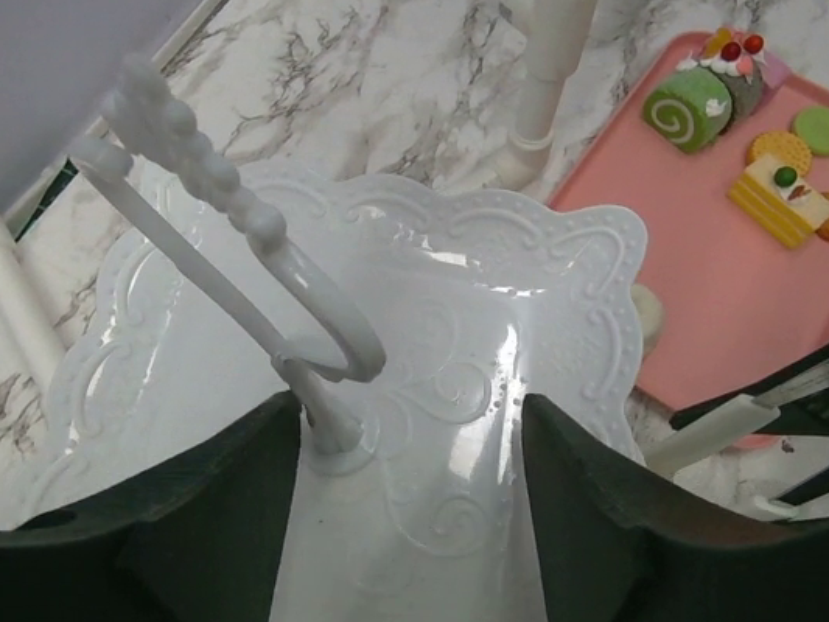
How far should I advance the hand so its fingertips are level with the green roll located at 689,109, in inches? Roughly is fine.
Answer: Roughly 13 in ahead of the tips.
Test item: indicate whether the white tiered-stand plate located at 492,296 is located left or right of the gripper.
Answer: Should be right.
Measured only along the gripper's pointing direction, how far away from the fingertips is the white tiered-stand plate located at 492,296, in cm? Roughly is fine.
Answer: 4 cm or so.
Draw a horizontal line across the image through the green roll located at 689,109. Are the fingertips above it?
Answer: No.
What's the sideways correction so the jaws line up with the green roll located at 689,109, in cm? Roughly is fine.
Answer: Should be 19 cm to the right.
